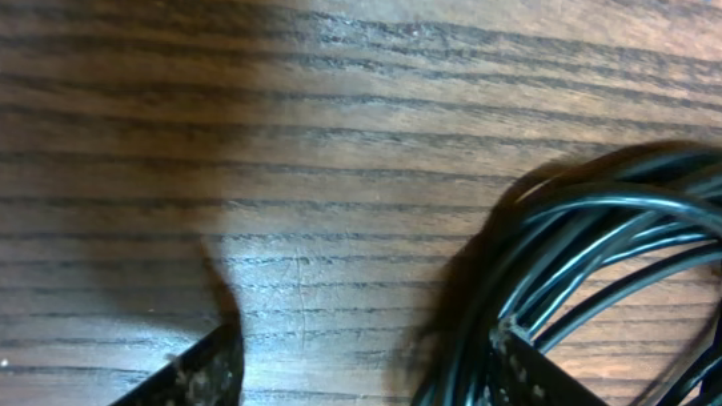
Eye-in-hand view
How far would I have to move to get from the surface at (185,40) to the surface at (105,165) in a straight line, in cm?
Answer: 2.7 cm
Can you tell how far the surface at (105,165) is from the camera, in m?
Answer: 0.077 m
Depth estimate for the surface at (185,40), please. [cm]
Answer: 7.2 cm
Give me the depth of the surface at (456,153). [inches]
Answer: 3.7 in
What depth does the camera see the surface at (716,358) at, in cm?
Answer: 14.1 cm
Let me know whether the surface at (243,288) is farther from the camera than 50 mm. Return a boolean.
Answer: true
